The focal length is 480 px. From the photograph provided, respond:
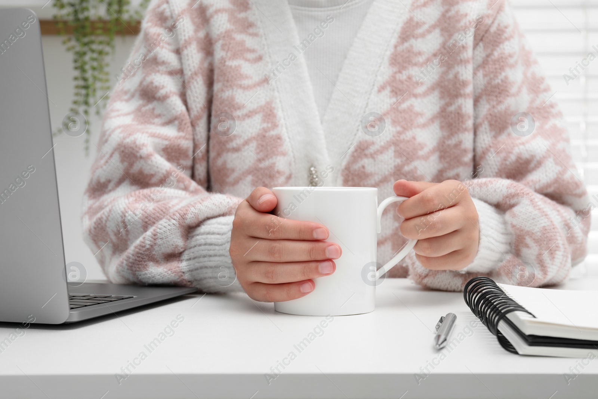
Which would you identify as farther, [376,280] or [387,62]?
[387,62]

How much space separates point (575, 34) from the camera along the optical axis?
1289mm

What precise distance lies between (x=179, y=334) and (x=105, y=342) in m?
0.06

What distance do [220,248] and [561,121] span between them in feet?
1.94

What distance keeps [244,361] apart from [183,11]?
0.70 meters

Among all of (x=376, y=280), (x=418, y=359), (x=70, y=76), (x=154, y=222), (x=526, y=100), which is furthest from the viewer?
(x=70, y=76)

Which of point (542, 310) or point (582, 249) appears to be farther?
point (582, 249)

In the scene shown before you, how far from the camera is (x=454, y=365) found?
34cm

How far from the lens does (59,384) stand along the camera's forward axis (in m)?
0.32

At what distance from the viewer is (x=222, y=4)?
2.84ft

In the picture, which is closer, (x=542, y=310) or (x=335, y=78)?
(x=542, y=310)

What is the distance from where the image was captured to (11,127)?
37cm

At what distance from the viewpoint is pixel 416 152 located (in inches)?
32.6

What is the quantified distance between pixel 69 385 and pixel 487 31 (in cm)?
80

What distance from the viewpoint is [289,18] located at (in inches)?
33.7

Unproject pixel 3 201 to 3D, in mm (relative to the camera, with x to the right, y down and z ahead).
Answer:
(-238, 2, 385)

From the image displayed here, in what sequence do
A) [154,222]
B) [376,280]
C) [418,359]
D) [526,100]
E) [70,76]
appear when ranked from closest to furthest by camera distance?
1. [418,359]
2. [376,280]
3. [154,222]
4. [526,100]
5. [70,76]

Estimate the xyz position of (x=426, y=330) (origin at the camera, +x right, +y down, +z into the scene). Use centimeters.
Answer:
(12, 12, 43)

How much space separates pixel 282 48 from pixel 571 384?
0.70m

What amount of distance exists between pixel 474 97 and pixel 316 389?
0.66 metres

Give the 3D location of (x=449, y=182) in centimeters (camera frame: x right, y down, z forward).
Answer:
(18, -2, 56)

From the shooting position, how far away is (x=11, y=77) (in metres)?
0.36

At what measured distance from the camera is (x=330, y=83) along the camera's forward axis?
2.85ft
